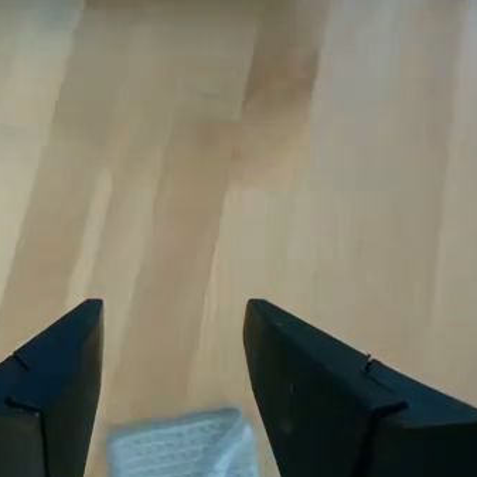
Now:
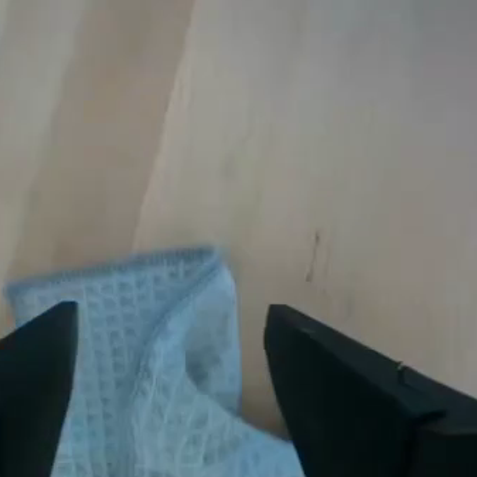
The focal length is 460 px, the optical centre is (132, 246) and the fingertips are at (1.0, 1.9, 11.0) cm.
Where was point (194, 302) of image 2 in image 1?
[230, 450]
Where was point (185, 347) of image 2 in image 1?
out of view
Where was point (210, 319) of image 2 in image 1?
[240, 460]
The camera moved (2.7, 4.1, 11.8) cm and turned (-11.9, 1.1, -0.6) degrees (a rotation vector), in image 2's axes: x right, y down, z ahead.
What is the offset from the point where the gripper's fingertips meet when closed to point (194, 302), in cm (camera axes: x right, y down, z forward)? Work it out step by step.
In image 1: (230, 450)
Lens distortion: small
With the camera's turn undone = (230, 450) rotated by (11.9, -1.1, 0.6) degrees = (213, 344)
Disparity in y = 344 - 302 = 42 px
Pixels from centre = 344 - 246 = 98 px
Depth = (focal length * move down - pixels from centre * move ahead) / disparity = (460 * 4.1 - 98 * 11.8) / 42 = (1886 - 1156.4) / 42 = 729.6 / 42 = 17.4 cm
Right of the camera = (x - centre x) * depth / focal length = (194 - 132) * 17.4 / 460 = 2.3 cm
Down from the camera = (y - centre y) * depth / focal length = (302 - 246) * 17.4 / 460 = 2.1 cm
From the fingertips = (right, down, depth) - fingertips = (2.3, 2.1, 17.4) - (1.0, 1.9, 11.0) = (1.3, 0.2, 6.4) cm
Would closing now pinch that exact spot? no
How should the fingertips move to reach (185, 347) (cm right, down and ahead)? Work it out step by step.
In image 1: out of view, so can't triangulate
Estimated depth ≈ 17.4 cm
Right of the camera = (x - centre x) * depth / focal length = (185 - 132) * 17.4 / 460 = 2.0 cm
Down from the camera = (y - centre y) * depth / focal length = (347 - 246) * 17.4 / 460 = 3.8 cm
From the fingertips = (right, down, depth) - fingertips = (2.0, 3.8, 17.4) - (1.0, 1.9, 11.0) = (1.0, 1.9, 6.4) cm
Would closing now pinch that exact spot? no
